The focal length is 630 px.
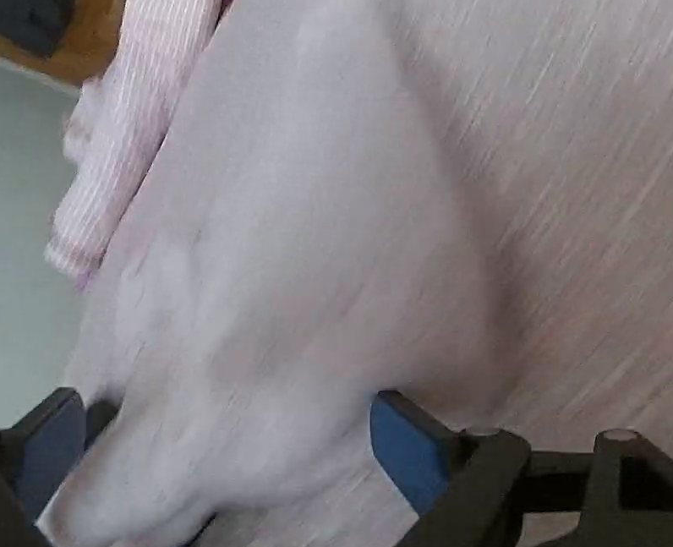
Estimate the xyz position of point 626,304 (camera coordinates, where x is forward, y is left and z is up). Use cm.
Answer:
(14.0, -7.1, -0.8)

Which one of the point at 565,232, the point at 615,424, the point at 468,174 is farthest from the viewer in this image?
the point at 468,174

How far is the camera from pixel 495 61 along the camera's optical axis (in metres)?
0.222

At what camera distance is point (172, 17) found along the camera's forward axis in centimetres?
87.6

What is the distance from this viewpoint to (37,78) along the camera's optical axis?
10.814 ft

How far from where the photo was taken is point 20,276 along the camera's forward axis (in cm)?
237.4

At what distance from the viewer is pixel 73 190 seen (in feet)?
3.282

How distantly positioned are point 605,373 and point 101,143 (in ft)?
3.122

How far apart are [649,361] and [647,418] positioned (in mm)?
13

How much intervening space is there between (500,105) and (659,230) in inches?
3.53

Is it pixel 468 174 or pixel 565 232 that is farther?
pixel 468 174

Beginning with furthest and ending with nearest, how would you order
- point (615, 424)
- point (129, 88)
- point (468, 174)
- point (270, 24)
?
point (129, 88) > point (270, 24) > point (468, 174) > point (615, 424)

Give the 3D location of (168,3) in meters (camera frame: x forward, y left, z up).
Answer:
(0.871, 0.246, 0.414)

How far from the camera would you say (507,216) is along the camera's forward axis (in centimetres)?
19.0

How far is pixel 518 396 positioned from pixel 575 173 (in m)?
0.064

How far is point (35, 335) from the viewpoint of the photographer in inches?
88.52

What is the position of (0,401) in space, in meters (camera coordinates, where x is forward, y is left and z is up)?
(1.993, 1.193, -0.476)

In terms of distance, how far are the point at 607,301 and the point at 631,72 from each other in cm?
6.7

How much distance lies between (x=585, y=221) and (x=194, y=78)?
2.701ft

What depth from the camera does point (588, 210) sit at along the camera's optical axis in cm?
16.2

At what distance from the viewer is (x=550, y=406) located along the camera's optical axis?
0.148 meters

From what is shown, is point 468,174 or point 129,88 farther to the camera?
point 129,88
